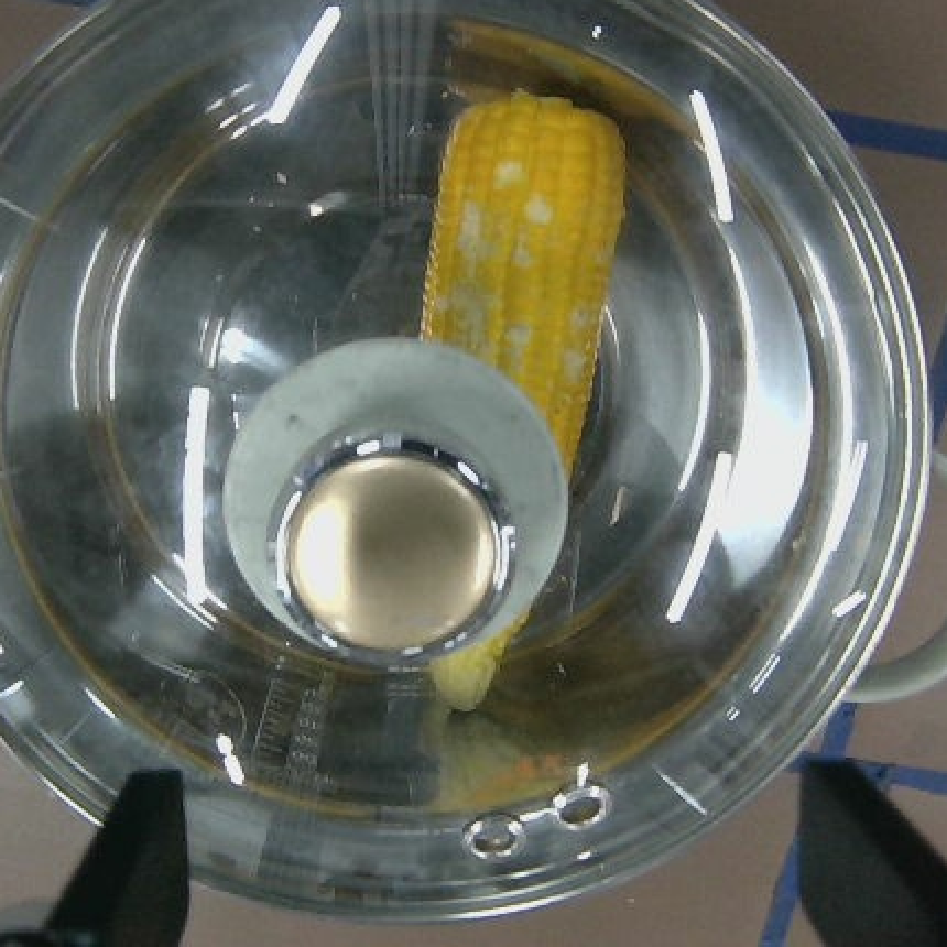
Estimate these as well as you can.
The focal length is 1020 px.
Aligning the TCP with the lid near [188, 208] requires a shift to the left.
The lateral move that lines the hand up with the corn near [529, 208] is 1.8 cm to the right.
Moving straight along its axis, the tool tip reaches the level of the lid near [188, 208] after 14.6 cm.
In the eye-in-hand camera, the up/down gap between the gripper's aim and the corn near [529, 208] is 10.3 cm up.
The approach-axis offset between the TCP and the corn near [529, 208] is 11.0 cm.
